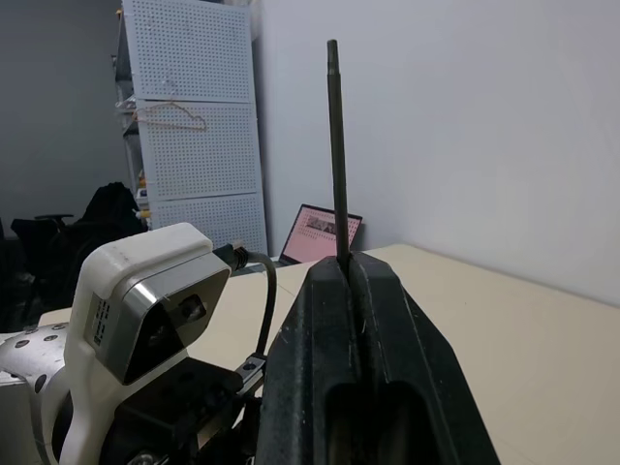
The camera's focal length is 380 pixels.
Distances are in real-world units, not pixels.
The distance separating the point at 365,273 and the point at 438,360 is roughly 2 cm.
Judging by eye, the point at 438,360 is 6 cm from the camera.
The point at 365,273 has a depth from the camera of 8 cm.
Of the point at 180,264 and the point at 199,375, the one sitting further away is the point at 199,375.
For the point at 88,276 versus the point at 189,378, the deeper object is the point at 189,378.
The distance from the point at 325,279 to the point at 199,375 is 11 cm.
